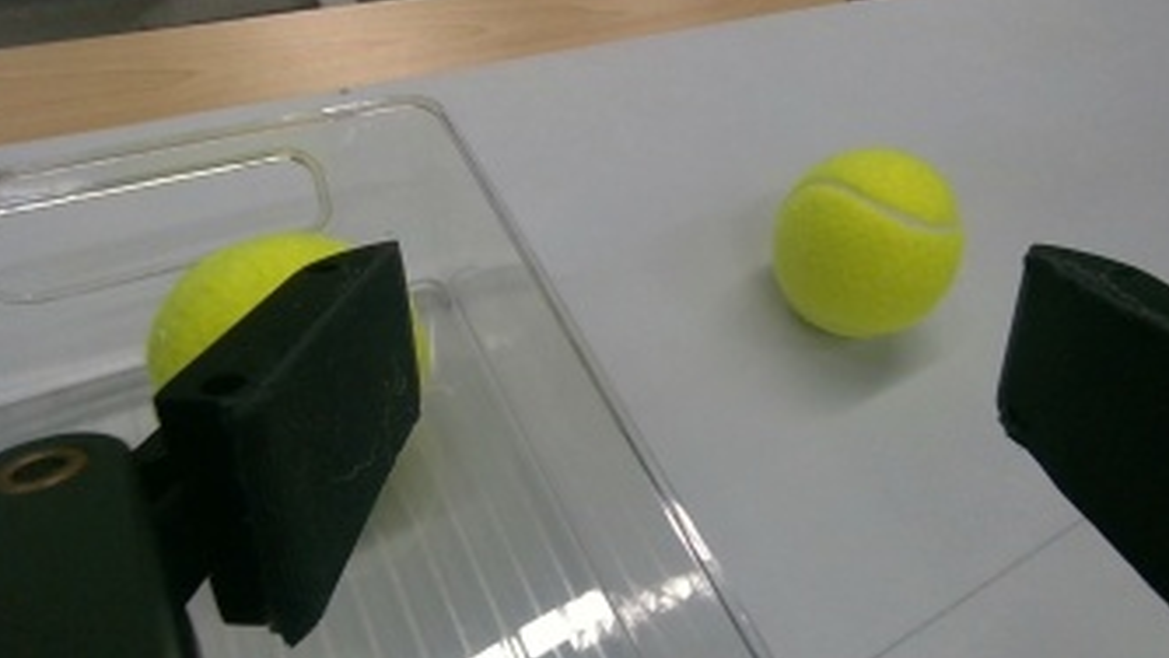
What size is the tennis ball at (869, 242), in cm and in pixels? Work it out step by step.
Physical size ≈ 6.4 cm
Edge pixels: (869, 148), (869, 337)
Size in the image = 337 − 148 = 189 px
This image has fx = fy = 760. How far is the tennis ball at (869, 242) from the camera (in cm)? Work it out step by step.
Depth = focal length × physical size / size in the image = 760 × 6.4 / 189 = 25.7 cm
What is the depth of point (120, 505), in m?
0.062
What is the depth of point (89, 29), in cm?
137.2
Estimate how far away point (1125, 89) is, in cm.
44.5
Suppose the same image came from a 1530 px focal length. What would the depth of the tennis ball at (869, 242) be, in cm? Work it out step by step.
Depth = focal length × physical size / size in the image = 1530 × 6.4 / 189 = 51.8 cm
